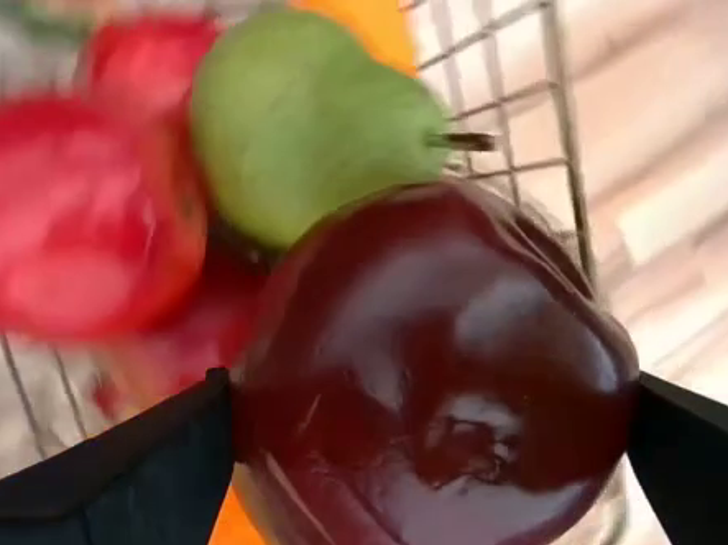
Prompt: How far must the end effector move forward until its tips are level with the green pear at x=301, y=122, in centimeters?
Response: 7.2cm

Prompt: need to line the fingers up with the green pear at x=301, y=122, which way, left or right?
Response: Left

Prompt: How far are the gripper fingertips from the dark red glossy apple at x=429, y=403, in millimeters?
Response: 30mm

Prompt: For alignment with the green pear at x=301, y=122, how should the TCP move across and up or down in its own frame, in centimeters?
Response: Left: 3.7cm and up: 4.9cm

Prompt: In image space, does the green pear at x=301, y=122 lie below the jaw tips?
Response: No

